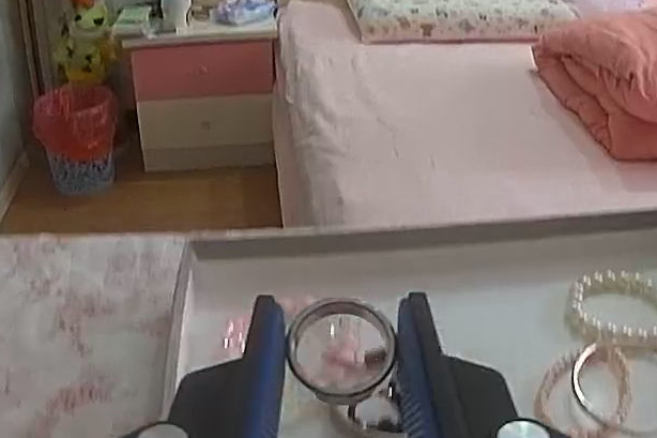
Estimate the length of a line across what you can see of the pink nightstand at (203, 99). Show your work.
Actual span ≈ 46.0 cm
Opposite edges: (199, 22), (208, 167)
Span in pixels = √((208 - 199)² + (167 - 22)²) = 145 px
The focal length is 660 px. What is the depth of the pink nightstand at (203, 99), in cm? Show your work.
Distance = focal length × actual span / span in pixels = 660 × 46.0 / 145 = 209.4 cm
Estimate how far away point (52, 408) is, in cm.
29.4
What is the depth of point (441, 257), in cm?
40.0
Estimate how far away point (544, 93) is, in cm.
153.1
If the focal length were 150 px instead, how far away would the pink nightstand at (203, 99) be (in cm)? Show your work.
Distance = focal length × actual span / span in pixels = 150 × 46.0 / 145 = 47.6 cm
